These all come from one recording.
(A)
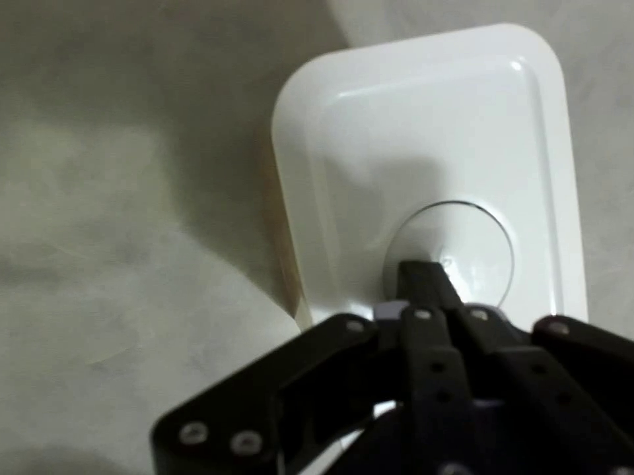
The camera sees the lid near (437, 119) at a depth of 16.4 centimetres.
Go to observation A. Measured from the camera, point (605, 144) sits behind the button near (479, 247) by 18.3 centimetres.
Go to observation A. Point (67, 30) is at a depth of 27.8 centimetres.
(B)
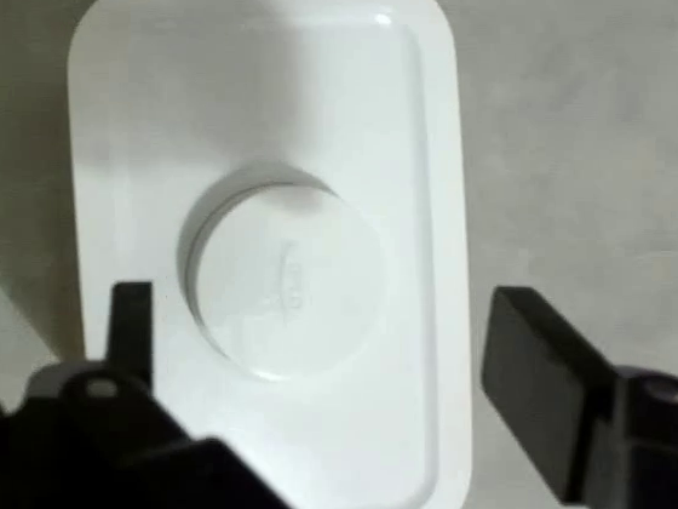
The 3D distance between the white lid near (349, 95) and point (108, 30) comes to 6.5 centimetres.
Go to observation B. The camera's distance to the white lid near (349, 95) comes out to 23.8 centimetres.
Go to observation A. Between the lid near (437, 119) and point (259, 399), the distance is 11.3 centimetres.
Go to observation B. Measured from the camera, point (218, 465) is 9.7 centimetres away.
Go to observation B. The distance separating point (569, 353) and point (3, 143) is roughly 28.0 centimetres.
